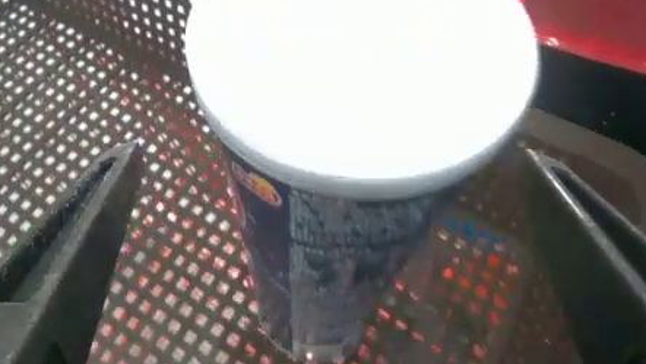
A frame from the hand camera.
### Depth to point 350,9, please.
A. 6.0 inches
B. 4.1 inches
B.

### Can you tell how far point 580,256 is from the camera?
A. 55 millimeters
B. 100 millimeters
B.

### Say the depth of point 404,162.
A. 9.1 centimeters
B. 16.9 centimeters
A.

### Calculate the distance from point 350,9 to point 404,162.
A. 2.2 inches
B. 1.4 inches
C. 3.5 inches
B.

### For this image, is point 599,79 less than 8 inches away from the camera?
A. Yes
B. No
B.

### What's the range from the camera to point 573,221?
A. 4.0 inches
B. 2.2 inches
A.

